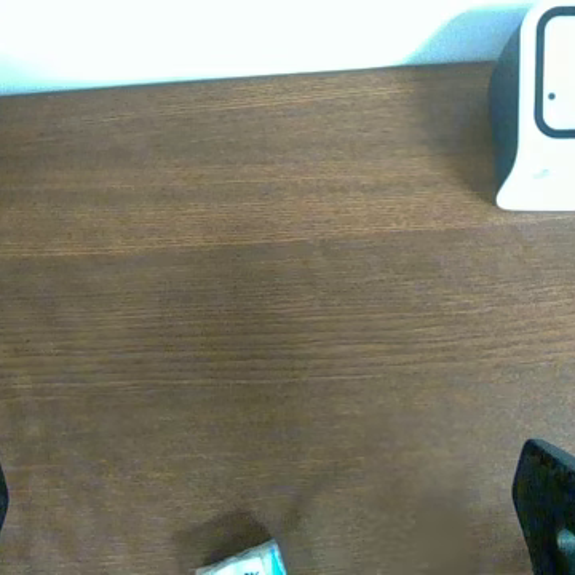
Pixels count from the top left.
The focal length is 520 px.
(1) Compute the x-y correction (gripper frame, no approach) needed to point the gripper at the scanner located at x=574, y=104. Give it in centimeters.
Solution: Right: 20.4 centimeters, then up: 3.2 centimeters.
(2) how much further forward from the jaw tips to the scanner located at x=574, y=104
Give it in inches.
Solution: ~11.2 inches.
